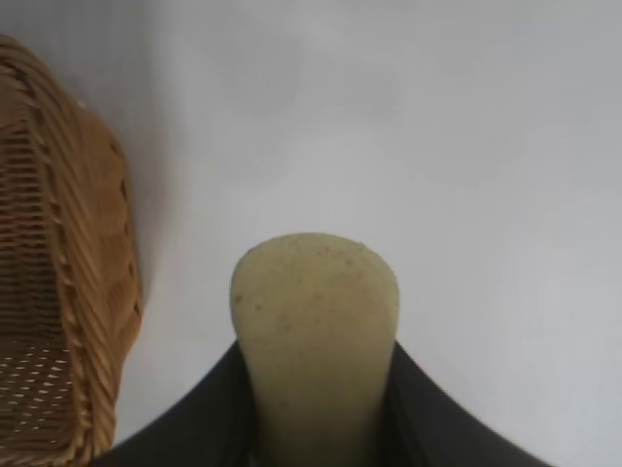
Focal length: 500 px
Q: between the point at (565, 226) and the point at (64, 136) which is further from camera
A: The point at (565, 226).
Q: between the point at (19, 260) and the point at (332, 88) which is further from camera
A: The point at (19, 260).
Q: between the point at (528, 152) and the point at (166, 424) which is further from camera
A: The point at (528, 152).
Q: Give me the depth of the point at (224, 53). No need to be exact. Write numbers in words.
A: Twenty-five centimetres.
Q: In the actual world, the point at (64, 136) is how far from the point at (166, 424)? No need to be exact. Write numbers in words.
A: Fifteen centimetres.
